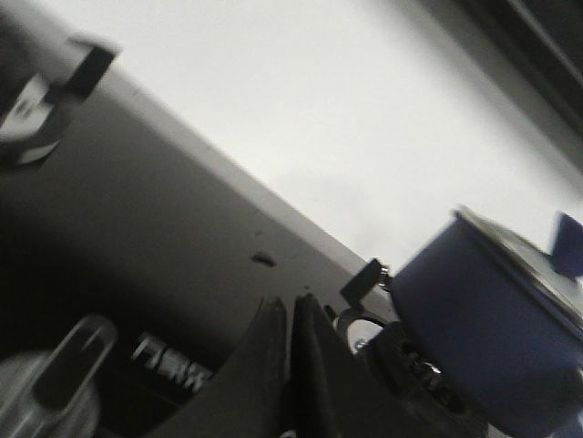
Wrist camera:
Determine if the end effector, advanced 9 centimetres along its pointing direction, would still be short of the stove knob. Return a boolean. False
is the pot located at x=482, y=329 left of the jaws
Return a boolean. False
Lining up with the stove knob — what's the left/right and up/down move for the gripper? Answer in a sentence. That's 9.7 centimetres to the left and 6.5 centimetres down.
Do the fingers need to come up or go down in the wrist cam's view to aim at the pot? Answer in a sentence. Shift down, then it points at the pot.
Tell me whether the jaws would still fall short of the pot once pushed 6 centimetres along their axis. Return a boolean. True
